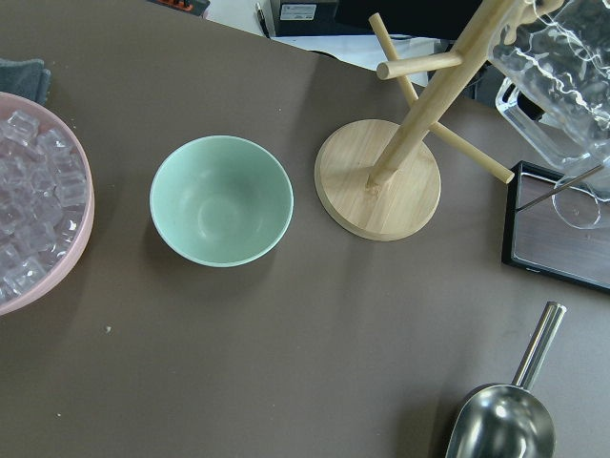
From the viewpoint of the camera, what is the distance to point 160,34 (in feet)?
1.746

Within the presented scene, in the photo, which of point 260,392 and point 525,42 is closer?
point 525,42

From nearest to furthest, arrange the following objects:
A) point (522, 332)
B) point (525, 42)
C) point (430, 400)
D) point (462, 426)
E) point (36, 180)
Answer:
point (525, 42), point (36, 180), point (462, 426), point (430, 400), point (522, 332)

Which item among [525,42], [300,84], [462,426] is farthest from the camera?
[300,84]

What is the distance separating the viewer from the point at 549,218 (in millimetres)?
531

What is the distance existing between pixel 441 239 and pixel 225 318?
25.7 cm

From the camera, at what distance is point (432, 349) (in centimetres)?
46.4

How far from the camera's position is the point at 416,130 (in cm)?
39.1

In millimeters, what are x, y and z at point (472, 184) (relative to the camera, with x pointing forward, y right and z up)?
(537, 202, 52)

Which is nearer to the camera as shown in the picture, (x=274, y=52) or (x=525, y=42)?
(x=525, y=42)

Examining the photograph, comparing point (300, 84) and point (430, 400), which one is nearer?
point (430, 400)

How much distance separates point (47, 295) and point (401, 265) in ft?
1.183

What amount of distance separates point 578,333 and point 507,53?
0.374 m

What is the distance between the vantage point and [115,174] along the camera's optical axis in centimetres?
46.9

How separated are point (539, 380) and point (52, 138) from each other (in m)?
0.537

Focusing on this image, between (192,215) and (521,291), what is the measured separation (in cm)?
37.6

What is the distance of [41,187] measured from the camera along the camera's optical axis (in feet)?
1.272

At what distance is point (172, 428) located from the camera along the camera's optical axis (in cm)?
40.2

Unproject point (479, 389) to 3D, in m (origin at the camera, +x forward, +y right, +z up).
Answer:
(0.420, 0.166, -0.155)

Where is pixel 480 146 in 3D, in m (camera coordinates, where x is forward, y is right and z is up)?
(0.555, 0.220, 0.102)

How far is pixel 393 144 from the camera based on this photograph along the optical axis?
429 mm

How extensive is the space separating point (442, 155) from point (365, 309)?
0.219 meters

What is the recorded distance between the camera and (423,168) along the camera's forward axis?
519mm
